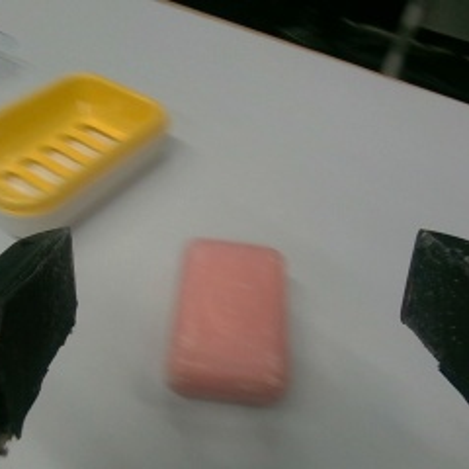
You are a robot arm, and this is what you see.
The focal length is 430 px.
Input: Length of the pink rectangular soap bar in cm?
Output: Approximately 7 cm.
Input: Width of the pink rectangular soap bar please. Report lengths in cm.
Output: Just about 5 cm.
Input: In this picture, how far from the camera is the pink rectangular soap bar in cm?
Output: 19 cm or so.
